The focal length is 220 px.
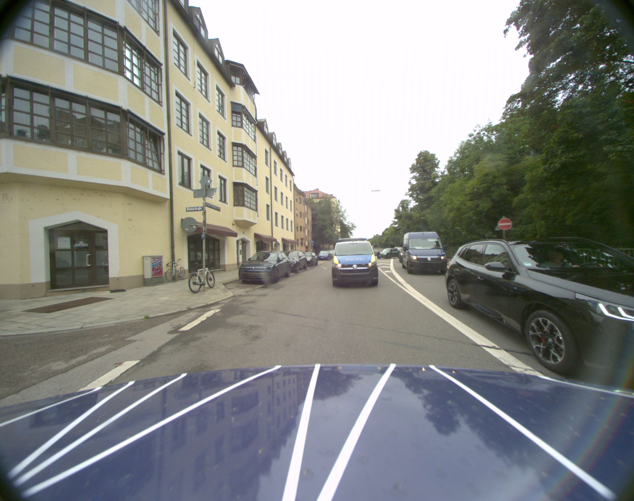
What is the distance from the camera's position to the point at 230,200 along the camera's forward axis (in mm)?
17202

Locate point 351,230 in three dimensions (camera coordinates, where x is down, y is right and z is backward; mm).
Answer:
(-6690, 10173, -67536)

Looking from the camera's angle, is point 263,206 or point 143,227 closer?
point 143,227

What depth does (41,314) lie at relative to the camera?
623 cm

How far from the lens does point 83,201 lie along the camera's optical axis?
809cm

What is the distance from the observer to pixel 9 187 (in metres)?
7.21

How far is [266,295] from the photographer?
8835 millimetres

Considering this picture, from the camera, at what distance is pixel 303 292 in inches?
361

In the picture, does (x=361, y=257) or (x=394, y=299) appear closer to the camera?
(x=394, y=299)

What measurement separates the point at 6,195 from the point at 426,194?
162 feet

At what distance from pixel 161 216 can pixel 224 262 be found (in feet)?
20.3

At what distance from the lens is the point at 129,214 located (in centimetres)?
910

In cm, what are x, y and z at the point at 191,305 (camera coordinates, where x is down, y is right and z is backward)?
(173, -416, -732)

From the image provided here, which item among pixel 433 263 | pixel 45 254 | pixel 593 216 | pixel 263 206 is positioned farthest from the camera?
pixel 263 206

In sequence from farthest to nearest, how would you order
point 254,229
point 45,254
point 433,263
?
point 254,229 > point 433,263 > point 45,254

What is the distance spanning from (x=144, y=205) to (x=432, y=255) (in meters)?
14.2

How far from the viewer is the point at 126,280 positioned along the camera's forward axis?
29.2 ft

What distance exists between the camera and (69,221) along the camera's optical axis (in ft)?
26.0

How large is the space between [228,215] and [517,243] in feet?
76.6

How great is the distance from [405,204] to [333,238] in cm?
2955

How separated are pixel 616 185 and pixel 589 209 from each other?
8.77ft

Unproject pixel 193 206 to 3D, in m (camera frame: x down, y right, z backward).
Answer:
(-2.71, -7.27, -12.95)

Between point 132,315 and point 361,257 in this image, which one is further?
point 361,257
